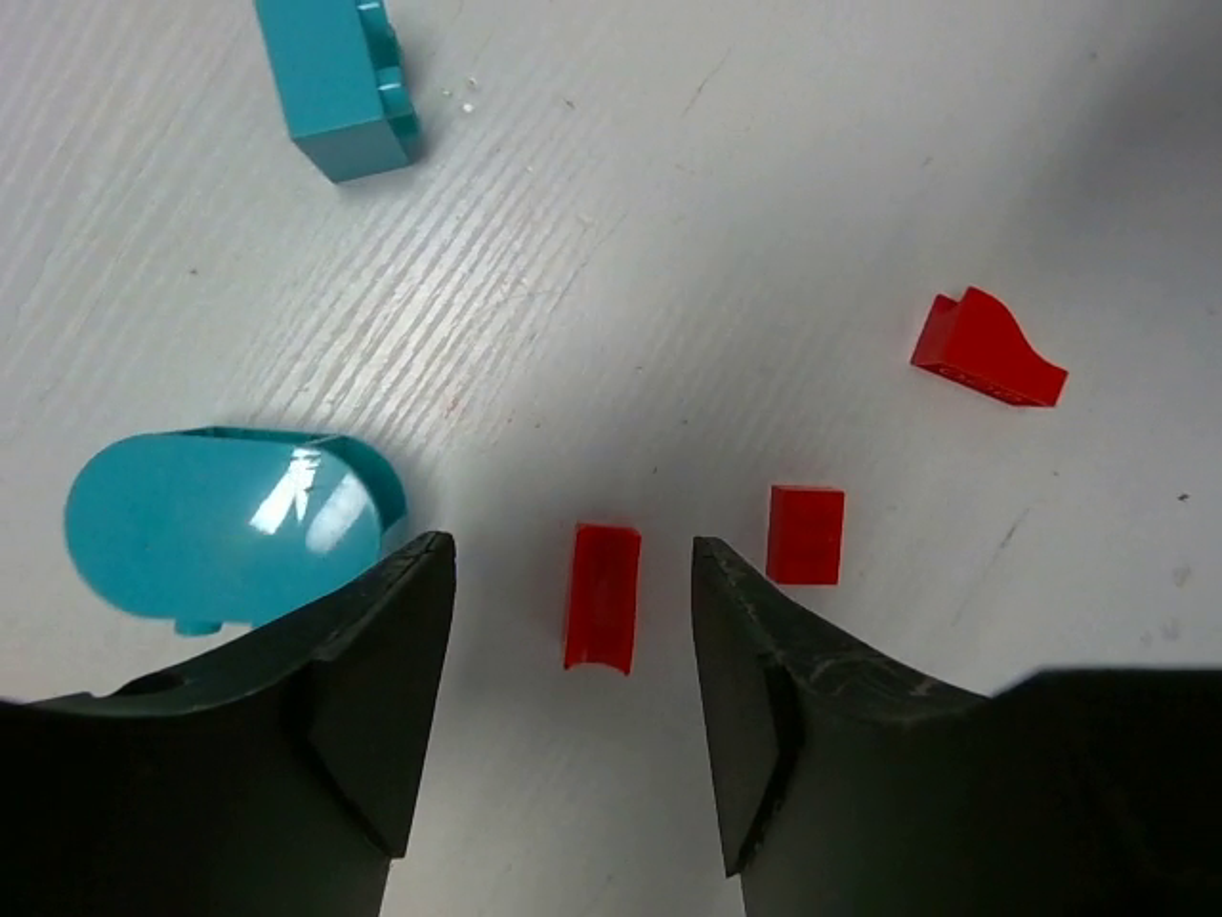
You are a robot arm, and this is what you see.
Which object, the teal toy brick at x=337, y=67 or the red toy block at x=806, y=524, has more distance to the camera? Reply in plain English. The more distant is the red toy block.
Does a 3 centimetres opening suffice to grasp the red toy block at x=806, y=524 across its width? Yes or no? yes
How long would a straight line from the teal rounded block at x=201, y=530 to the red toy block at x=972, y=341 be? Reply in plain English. roughly 17.7 centimetres
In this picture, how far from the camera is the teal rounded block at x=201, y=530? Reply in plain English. It's 15.1 centimetres away.
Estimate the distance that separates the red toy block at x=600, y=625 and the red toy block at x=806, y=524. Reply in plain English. It comes to 5.7 centimetres.
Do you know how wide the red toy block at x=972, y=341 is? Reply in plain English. That'd be about 1.9 centimetres.
